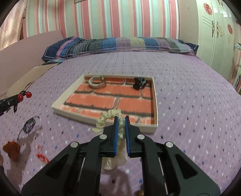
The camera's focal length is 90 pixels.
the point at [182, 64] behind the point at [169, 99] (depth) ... 29.6 centimetres
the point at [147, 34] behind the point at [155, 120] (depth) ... 111.8 centimetres
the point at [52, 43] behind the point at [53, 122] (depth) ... 83.7 centimetres
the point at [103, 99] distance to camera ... 32.5 centimetres
